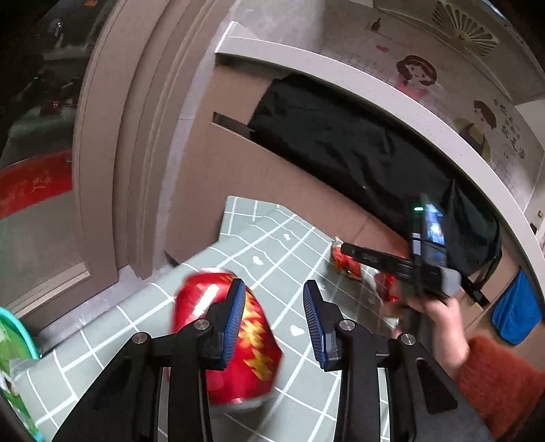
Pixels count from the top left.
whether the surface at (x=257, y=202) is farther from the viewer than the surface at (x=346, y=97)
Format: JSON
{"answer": true}
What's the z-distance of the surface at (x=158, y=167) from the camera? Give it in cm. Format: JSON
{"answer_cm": 48.7}
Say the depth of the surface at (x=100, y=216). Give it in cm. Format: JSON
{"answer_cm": 41.5}
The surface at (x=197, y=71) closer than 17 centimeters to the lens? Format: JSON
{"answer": false}
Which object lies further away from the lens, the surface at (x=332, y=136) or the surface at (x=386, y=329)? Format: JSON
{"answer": "surface at (x=332, y=136)"}
